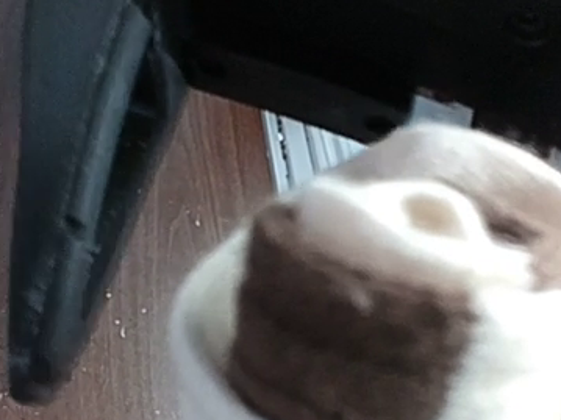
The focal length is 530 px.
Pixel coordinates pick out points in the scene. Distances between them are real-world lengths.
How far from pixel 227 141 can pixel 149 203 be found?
104 millimetres

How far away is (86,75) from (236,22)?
3.9 centimetres

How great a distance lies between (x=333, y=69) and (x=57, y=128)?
0.054 metres

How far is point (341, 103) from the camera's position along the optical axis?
0.106 m

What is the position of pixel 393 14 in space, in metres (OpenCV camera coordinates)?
(0.017, -0.032, 0.080)

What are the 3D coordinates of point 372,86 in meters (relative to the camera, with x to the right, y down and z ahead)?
(0.017, -0.024, 0.100)

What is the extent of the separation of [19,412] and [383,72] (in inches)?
12.05

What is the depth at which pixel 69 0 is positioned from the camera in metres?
0.061

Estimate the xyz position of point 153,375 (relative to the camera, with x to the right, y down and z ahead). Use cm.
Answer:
(-8.8, 11.0, 33.8)

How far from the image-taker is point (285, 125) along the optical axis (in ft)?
1.700

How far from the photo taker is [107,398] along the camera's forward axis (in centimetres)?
31.6

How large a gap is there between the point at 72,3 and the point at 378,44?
0.051m

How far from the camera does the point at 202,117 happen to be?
483 millimetres

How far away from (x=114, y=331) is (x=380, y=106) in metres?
0.294

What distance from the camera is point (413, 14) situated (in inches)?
3.09

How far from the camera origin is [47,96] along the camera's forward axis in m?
0.065

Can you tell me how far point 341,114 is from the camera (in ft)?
0.360

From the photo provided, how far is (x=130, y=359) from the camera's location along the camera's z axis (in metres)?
0.337
